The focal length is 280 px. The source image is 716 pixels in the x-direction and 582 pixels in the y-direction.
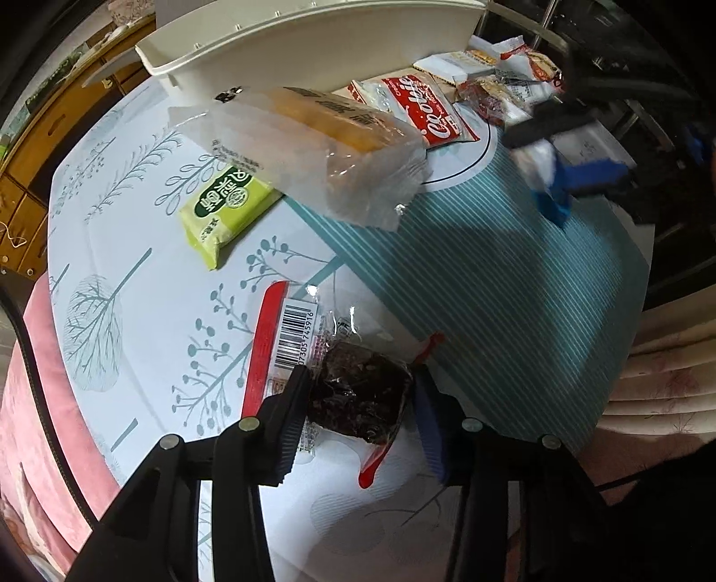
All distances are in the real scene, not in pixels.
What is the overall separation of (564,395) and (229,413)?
19.1cm

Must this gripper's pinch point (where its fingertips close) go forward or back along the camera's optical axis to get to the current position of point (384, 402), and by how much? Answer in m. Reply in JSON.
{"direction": "back", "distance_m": 0.024}

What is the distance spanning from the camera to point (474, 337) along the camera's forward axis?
0.438 ft

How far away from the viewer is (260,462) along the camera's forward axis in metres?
0.065

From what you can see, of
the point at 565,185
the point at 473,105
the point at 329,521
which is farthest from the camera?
the point at 473,105

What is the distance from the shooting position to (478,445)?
0.066 metres

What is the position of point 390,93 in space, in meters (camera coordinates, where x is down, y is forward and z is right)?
(-0.135, 0.139, 0.022)

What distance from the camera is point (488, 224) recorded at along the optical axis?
0.492 ft

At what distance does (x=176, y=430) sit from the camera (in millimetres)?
119

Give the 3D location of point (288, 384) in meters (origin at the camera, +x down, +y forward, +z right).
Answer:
(0.031, 0.099, -0.026)

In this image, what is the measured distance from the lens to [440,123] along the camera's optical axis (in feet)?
0.494

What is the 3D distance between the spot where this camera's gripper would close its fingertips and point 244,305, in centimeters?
6.8

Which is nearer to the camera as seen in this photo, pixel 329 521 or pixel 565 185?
pixel 565 185

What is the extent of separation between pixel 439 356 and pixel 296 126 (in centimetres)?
12.2

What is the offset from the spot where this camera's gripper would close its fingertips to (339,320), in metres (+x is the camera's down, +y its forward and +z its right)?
(-0.027, 0.002, -0.008)

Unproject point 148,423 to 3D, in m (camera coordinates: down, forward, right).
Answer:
(0.072, 0.119, -0.125)

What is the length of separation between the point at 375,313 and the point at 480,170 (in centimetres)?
12.5

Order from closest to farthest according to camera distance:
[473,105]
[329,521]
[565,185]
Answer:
[565,185], [329,521], [473,105]

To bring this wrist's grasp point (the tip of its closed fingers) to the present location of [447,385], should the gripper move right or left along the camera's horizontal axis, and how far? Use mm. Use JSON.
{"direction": "right", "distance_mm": 45}

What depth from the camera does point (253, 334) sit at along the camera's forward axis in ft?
0.437

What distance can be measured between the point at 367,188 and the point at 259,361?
0.304 ft

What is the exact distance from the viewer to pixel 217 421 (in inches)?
4.80

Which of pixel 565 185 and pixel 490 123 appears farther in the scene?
pixel 490 123

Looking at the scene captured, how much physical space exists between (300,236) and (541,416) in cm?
17.1

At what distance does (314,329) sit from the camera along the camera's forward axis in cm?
12.8

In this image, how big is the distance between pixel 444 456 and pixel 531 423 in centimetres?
9.4

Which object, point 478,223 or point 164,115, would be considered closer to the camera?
point 478,223
